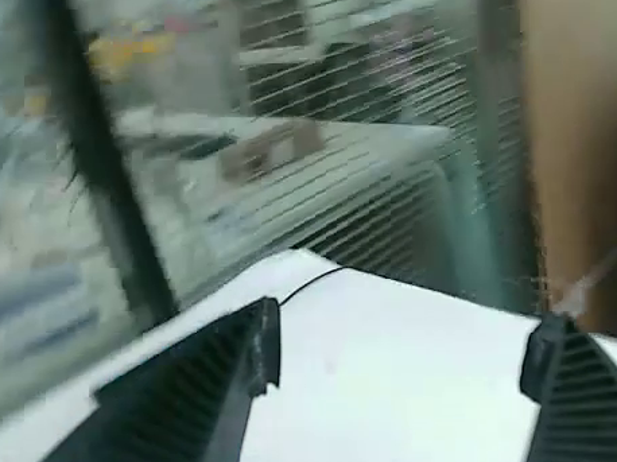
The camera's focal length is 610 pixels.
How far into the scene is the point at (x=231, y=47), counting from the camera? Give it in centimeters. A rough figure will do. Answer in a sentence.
The distance from the camera to the point at (x=231, y=47) is 82cm.
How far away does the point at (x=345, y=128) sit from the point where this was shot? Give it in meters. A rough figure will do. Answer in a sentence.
Measured from the camera, the point at (x=345, y=128) is 0.97m away.
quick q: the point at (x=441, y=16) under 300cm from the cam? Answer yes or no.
yes
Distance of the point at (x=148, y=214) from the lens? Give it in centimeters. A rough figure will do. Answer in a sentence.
In camera coordinates, the point at (x=148, y=214) has a depth of 78cm.
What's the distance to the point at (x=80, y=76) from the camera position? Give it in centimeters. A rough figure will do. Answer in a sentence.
The z-distance from the camera to the point at (x=80, y=76) is 68cm.
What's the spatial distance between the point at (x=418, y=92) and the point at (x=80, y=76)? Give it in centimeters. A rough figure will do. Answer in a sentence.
A string stretched from the point at (x=418, y=92) to the point at (x=80, y=76) would measure 59cm.
